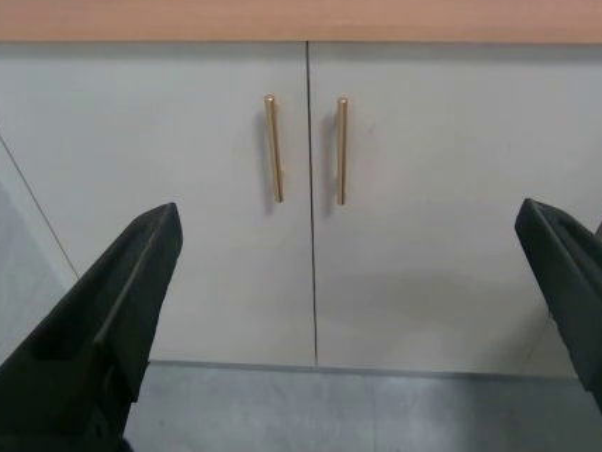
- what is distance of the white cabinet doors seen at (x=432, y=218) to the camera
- Estimated at 658 millimeters.
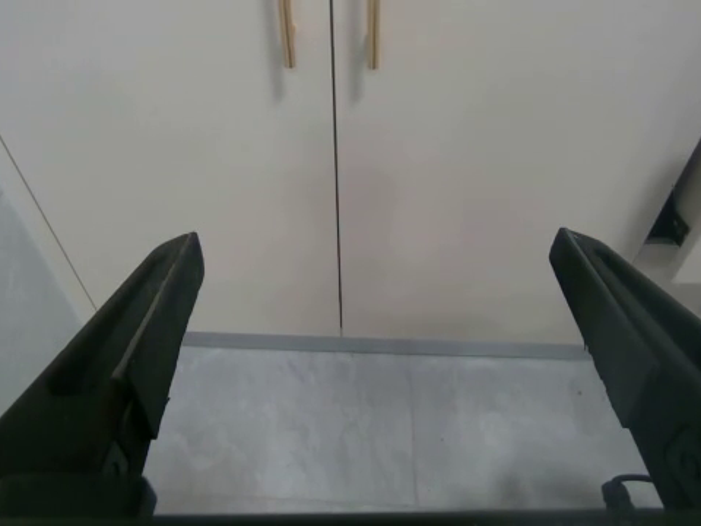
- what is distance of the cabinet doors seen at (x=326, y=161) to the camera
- Estimated at 587 millimeters.
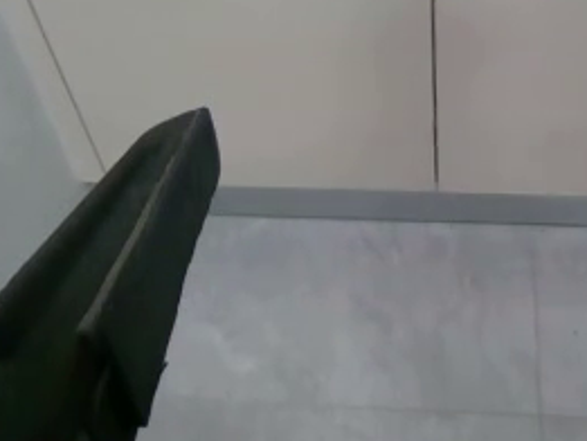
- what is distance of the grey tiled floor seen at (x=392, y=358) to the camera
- Estimated at 893 millimeters.
